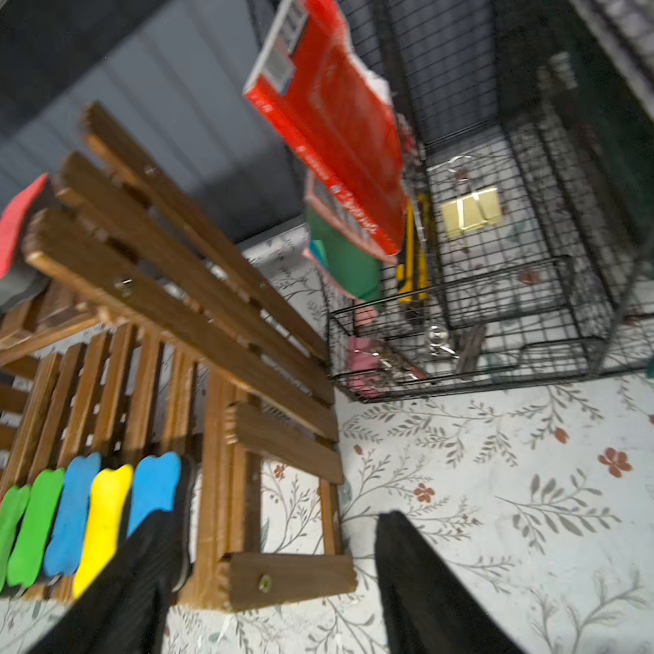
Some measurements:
Quick one: depth of the yellow eraser at (111,484)? Roughly is fine.
25 centimeters.
Quick one: depth of the green eraser at (28,555)? Roughly is fine.
26 centimeters.
Relative to the gripper, is the yellow eraser at (111,484) on the left? True or false?
True.
If I want the fingers aimed exactly at the green eraser at (28,555), how do I shift them without going forward? Roughly is fine.
18 centimeters left and 17 centimeters down.
